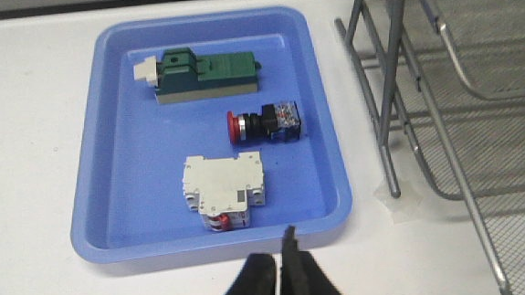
- If this photo were rotated a quarter turn anticlockwise, which part would the rack at (491, 163) end up in, bottom or top?
A. top
B. bottom
- A
- If the robot was trying to centre the rack at (491, 163), did its aim overshoot to the left?
A. yes
B. no
- A
